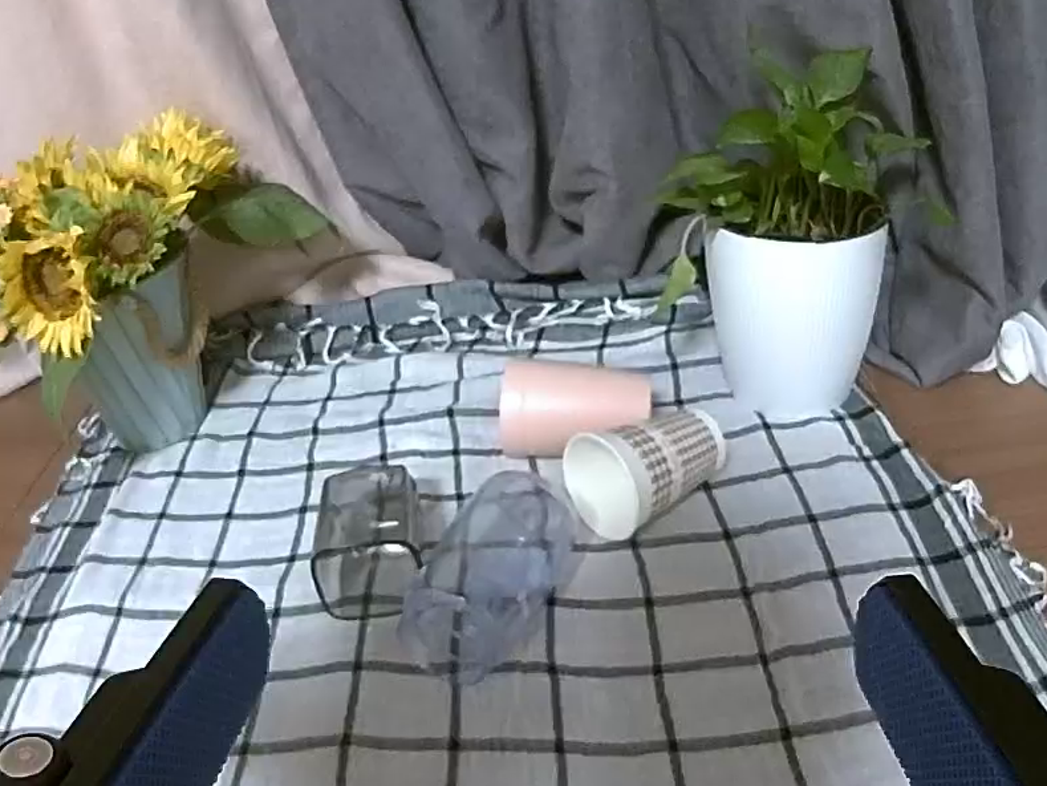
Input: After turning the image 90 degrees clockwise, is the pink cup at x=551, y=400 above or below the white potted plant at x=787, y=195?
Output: Above.
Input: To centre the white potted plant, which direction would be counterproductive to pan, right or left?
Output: Left.
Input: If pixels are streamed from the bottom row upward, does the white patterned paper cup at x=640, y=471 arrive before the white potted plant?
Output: Yes.
